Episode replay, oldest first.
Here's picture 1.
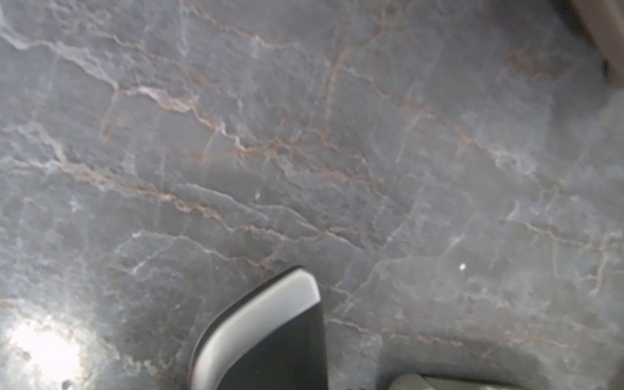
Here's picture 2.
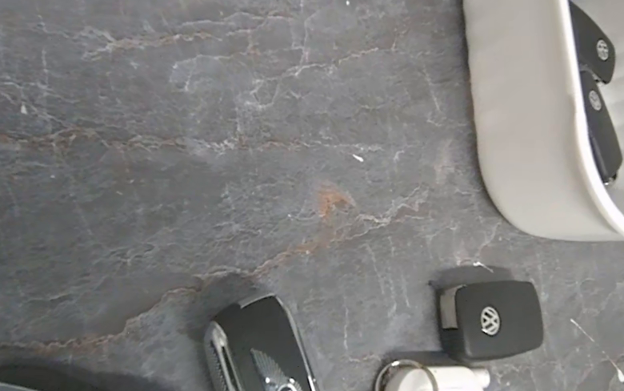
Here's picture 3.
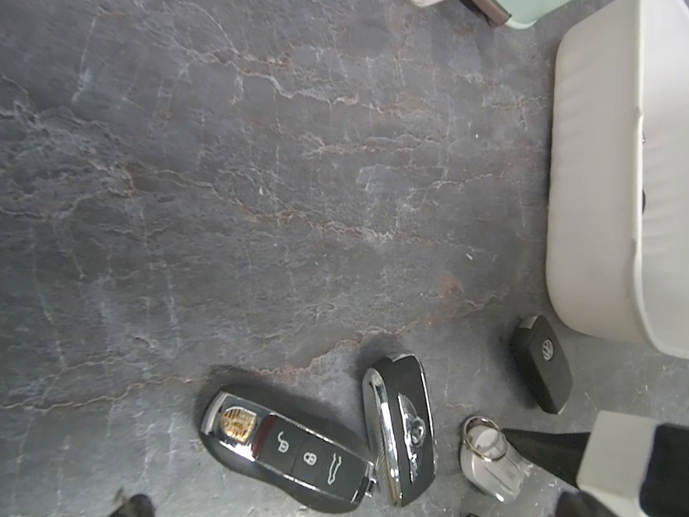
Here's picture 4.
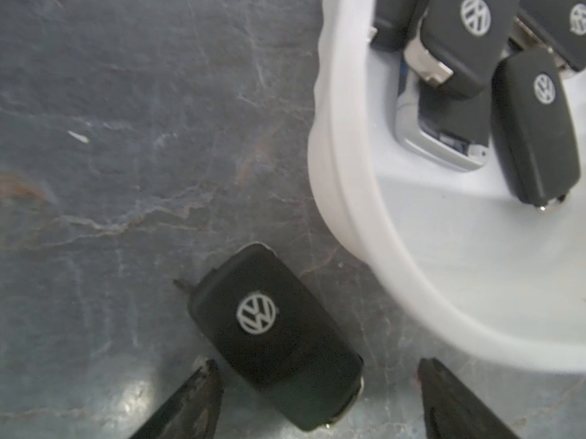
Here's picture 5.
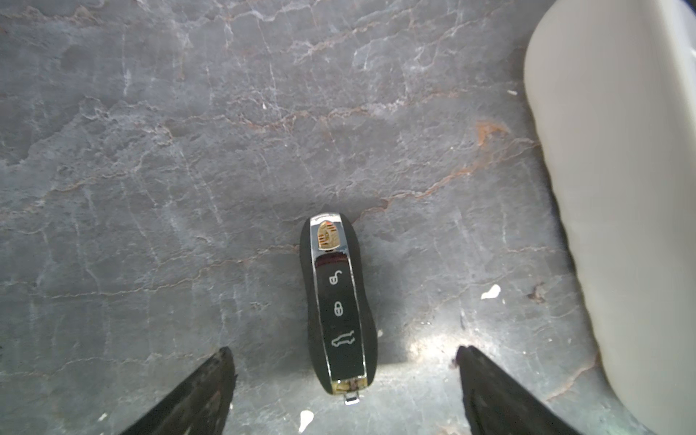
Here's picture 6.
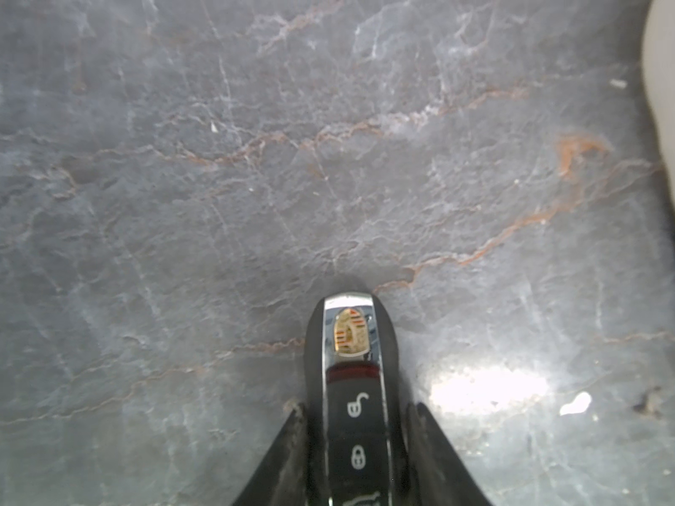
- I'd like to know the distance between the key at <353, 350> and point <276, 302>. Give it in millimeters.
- 31 mm
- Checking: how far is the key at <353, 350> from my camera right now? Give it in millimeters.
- 83 mm
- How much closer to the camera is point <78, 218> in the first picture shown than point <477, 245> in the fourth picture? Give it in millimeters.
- 40 mm
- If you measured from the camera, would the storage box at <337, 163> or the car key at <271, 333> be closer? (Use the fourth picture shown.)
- The storage box
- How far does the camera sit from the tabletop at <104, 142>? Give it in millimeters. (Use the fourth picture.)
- 96 mm
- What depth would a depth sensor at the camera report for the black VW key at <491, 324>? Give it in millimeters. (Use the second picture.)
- 251 mm
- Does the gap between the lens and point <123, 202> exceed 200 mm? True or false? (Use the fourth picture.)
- False
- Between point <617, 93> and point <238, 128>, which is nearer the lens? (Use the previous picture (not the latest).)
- Point <617, 93>
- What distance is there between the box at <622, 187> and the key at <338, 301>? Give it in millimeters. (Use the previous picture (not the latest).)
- 122 mm
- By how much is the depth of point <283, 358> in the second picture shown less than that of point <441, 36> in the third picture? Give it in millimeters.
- 67 mm
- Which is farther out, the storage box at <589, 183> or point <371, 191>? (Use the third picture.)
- The storage box at <589, 183>
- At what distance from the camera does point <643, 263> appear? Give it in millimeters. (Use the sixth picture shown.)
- 91 mm
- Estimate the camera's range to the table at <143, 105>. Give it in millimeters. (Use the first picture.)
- 80 mm
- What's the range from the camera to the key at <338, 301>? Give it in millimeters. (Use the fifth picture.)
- 107 mm
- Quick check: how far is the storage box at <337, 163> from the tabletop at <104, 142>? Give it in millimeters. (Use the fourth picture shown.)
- 89 mm
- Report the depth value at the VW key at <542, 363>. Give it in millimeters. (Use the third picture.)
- 266 mm
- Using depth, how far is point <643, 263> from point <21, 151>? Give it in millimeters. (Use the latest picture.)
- 211 mm
